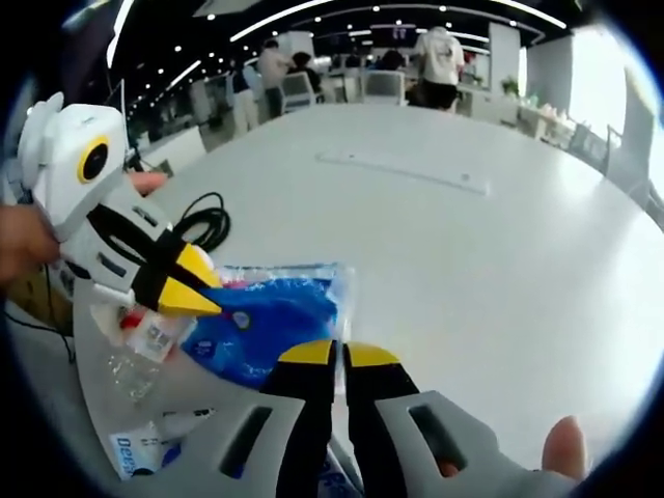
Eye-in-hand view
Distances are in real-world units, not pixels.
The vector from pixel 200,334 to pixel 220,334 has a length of 0.8 inches.
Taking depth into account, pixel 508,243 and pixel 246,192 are 14.7 inches apart.
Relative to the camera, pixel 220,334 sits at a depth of 5.5 inches.
